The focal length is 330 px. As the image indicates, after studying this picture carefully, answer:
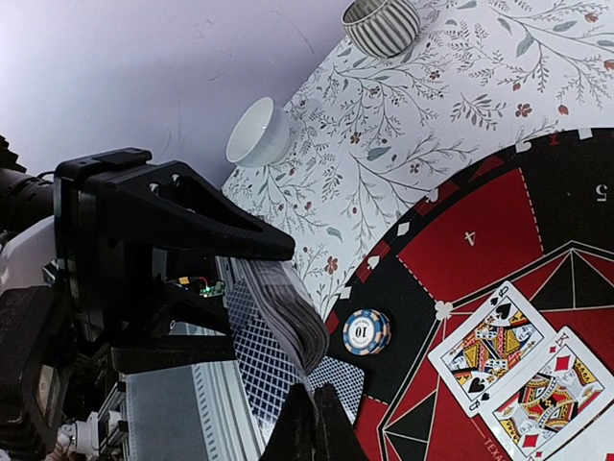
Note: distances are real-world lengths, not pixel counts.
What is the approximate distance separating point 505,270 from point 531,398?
3.76 inches

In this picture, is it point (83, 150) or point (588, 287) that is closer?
point (588, 287)

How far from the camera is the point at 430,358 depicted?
0.23 meters

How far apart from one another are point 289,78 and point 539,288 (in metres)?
0.58

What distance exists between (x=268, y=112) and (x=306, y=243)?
0.23 metres

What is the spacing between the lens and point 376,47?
374mm

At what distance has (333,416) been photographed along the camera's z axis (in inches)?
2.82

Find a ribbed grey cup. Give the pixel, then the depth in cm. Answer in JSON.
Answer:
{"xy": [381, 24], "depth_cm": 34.3}

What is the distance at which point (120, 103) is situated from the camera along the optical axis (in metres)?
0.52

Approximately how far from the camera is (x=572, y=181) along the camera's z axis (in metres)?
0.19

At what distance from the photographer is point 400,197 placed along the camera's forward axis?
0.31 meters

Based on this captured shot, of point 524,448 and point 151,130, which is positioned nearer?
point 524,448

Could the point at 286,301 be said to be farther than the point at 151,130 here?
No

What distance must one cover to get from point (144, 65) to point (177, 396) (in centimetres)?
58.9

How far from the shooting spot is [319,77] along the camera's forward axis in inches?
20.71

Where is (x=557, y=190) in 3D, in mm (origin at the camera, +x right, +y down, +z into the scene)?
(189, -29, 198)

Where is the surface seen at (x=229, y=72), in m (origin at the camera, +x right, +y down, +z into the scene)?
(-0.150, -0.297, 0.562)

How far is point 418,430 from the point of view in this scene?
8.25 inches
